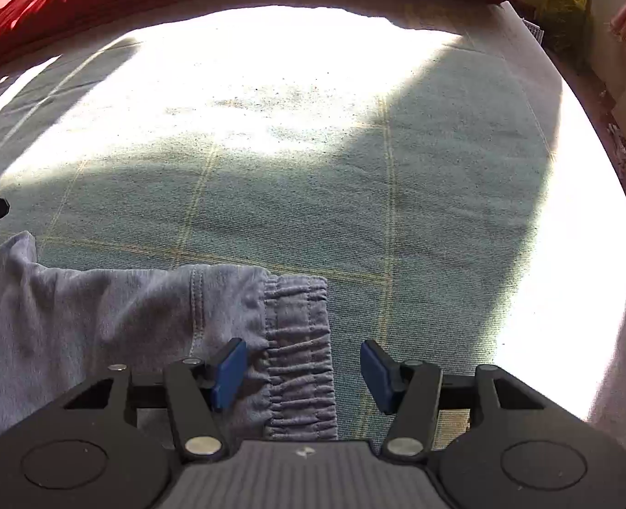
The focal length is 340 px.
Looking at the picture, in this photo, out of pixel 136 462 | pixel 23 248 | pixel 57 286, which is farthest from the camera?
pixel 23 248

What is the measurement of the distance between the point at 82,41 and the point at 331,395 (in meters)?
0.765

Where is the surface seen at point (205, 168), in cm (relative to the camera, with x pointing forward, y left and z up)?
(28.0, 9.2, 7.5)

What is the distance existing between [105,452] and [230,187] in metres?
0.241

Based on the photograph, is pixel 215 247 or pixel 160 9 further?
pixel 160 9

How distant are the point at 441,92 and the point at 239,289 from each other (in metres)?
0.301

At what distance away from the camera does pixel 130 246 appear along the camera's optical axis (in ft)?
0.815

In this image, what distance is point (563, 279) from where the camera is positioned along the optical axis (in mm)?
234

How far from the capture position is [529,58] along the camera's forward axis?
383 millimetres

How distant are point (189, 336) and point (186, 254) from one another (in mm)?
87

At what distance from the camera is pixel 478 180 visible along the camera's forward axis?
10.78 inches

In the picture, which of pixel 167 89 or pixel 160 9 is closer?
pixel 167 89

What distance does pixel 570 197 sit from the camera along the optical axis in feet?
0.882

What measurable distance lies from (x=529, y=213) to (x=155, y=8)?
0.700m

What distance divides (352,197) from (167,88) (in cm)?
26.3

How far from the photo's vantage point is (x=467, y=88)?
0.331 meters

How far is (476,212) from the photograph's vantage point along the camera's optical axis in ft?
0.852

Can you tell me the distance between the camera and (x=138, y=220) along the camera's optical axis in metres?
0.259

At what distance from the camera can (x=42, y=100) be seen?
0.388m

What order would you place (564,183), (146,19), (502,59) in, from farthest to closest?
(146,19) → (502,59) → (564,183)

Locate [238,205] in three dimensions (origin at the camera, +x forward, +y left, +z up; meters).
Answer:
(0.261, 0.058, 0.039)

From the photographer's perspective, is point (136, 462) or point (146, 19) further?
point (146, 19)

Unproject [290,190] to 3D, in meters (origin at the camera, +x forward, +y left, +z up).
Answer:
(0.268, 0.018, 0.051)
